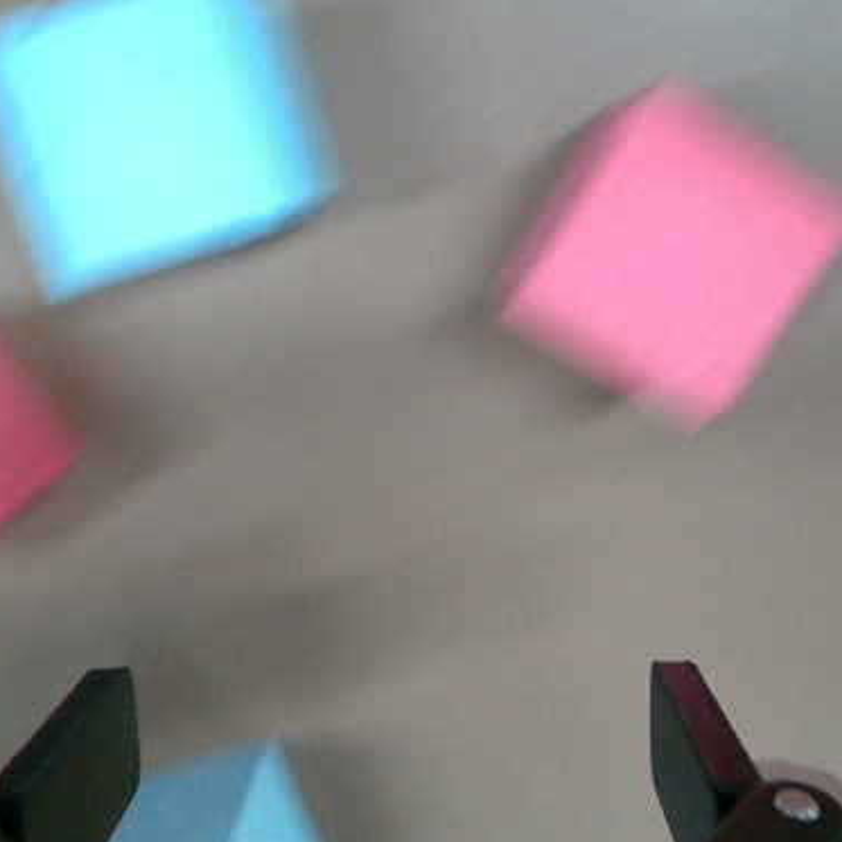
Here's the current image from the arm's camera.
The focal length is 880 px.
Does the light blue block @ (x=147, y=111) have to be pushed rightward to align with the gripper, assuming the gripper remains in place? yep
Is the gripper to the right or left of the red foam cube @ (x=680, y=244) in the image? left
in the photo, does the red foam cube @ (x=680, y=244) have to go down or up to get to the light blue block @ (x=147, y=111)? up
